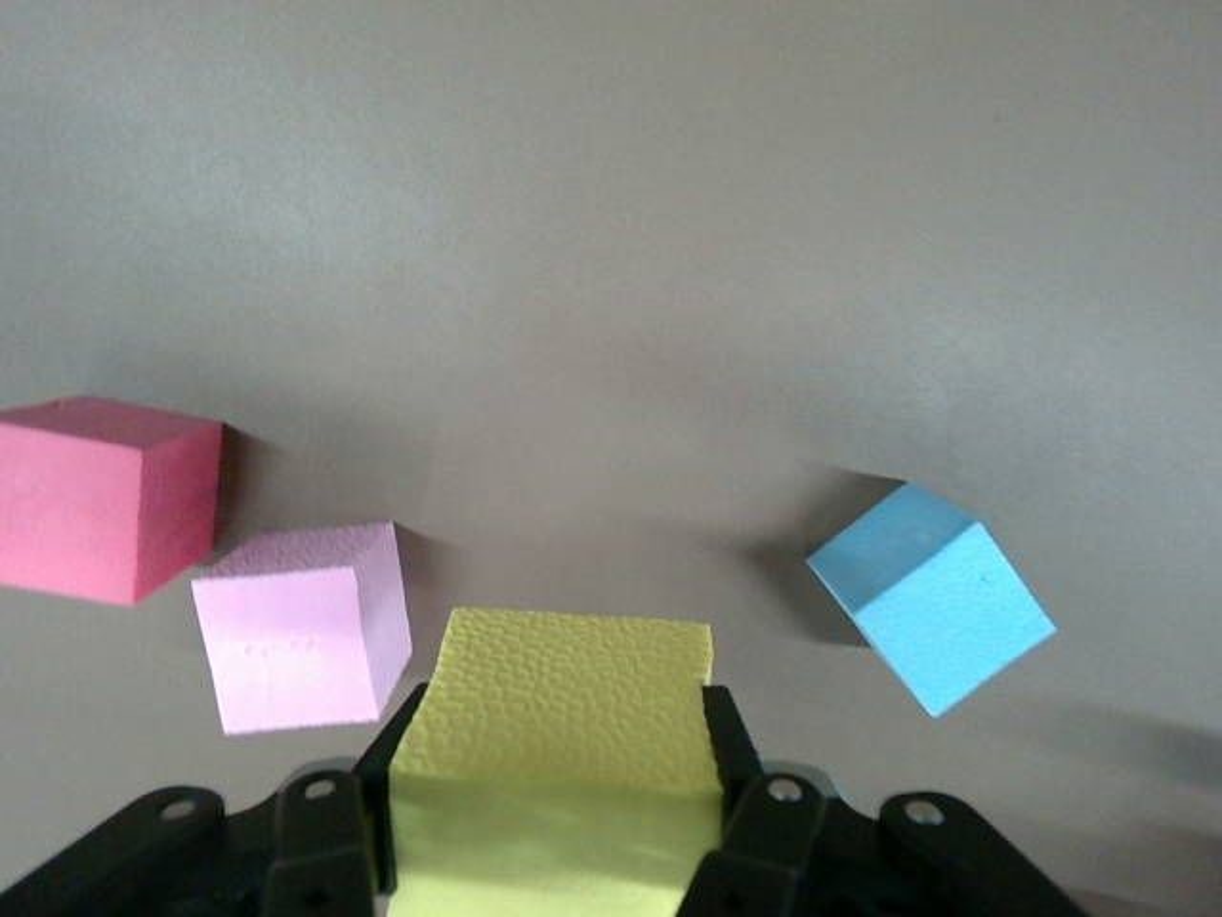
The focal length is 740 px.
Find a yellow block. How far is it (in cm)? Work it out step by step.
Pixel: (558, 791)
Opposite edges: (394, 763), (713, 763)
Span in the image = 713 - 394 = 319 px
True span ≈ 5.4 cm
Depth = focal length · true span / span in the image = 740 · 5.4 / 319 = 12.5 cm
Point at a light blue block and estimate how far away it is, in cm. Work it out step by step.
Pixel: (919, 574)
Opposite edges: (869, 511), (994, 675)
Span in the image = √((994 - 869)² + (675 - 511)²) = 206 px
True span ≈ 8.3 cm
Depth = focal length · true span / span in the image = 740 · 8.3 / 206 = 29.8 cm
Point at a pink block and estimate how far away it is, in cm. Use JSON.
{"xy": [107, 482], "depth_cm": 25.8}
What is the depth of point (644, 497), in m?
0.331
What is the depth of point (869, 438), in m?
0.331
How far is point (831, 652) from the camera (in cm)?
35.4
